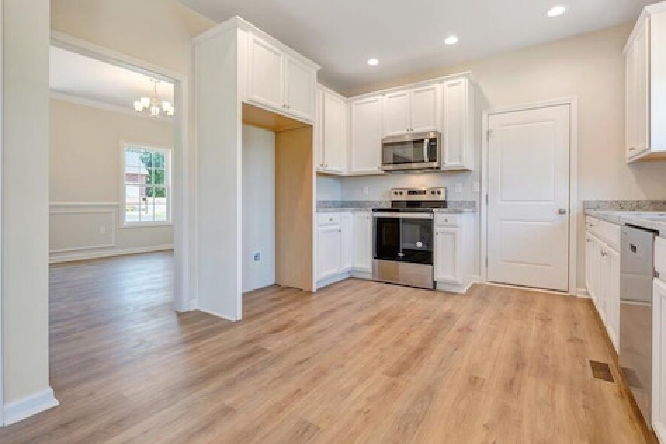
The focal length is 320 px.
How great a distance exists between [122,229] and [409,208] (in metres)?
5.48

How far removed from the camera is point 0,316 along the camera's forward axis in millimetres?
1533

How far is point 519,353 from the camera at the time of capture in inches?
82.6

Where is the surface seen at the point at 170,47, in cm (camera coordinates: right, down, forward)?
(-141, -155, 278)

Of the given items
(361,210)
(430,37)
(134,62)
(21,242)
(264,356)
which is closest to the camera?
(21,242)

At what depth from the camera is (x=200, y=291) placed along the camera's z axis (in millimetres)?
3048

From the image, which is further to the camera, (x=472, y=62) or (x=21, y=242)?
(x=472, y=62)

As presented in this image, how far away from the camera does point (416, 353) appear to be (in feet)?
7.04

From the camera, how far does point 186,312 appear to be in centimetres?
300

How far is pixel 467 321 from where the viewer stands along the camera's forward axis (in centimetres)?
266

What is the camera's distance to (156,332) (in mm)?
2565

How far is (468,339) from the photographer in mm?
2325

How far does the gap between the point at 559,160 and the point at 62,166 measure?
7.31 meters

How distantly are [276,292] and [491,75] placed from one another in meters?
3.55

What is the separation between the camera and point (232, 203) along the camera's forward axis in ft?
8.92

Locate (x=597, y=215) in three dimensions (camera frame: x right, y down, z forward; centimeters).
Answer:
(198, -5, 225)

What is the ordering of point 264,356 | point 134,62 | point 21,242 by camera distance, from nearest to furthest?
point 21,242 → point 264,356 → point 134,62

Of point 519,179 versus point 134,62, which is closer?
point 134,62

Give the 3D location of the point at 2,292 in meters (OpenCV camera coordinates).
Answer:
(-1.49, 0.31, 1.54)

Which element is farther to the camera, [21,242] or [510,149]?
[510,149]

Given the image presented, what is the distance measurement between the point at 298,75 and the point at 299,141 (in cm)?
70

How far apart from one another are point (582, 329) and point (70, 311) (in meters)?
4.38

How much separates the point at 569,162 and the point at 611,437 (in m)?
2.73
